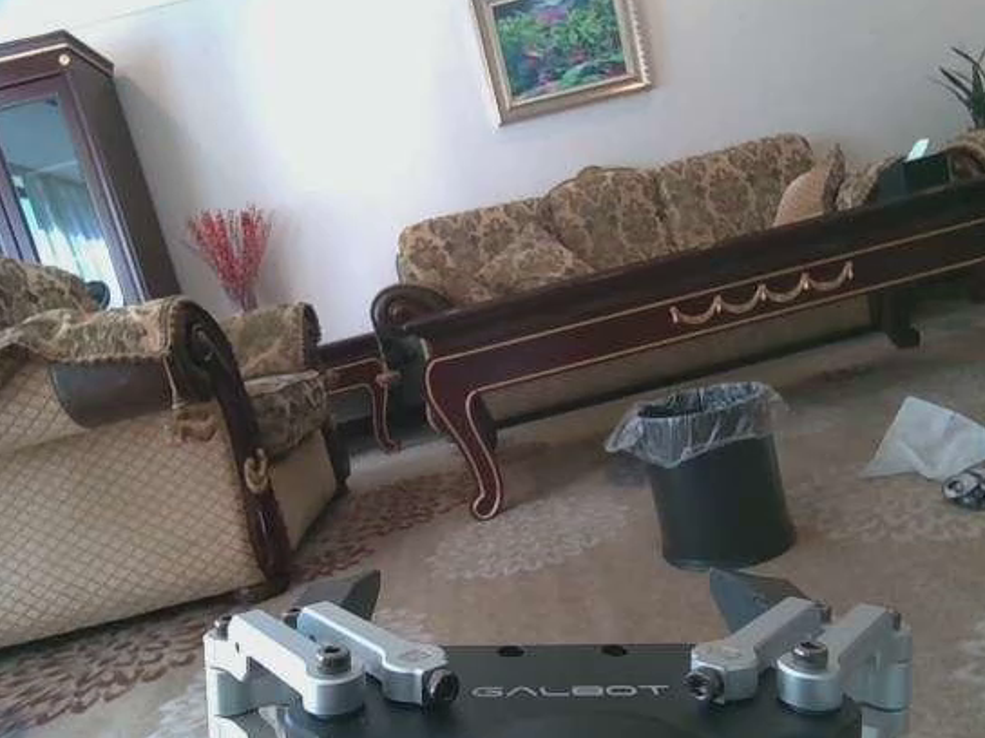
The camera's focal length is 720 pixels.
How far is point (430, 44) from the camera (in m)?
3.533
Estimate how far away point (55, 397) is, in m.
1.316
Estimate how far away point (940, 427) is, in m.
1.308
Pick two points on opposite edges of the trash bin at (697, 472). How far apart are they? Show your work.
Real size ≈ 31.9 cm
Opposite edges: (689, 389), (708, 567)
Apparent size = √((708 - 689)² + (567 - 389)²) = 179 px
